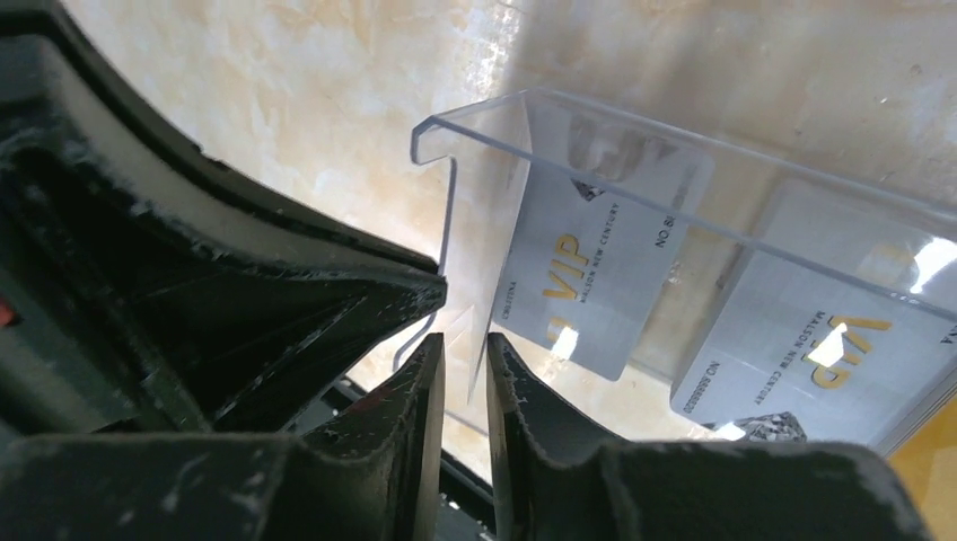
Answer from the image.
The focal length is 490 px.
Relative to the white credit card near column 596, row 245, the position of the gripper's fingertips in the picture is lower.
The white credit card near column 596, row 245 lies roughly 5.2 centimetres from the fingertips.
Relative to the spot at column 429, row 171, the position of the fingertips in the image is lower.
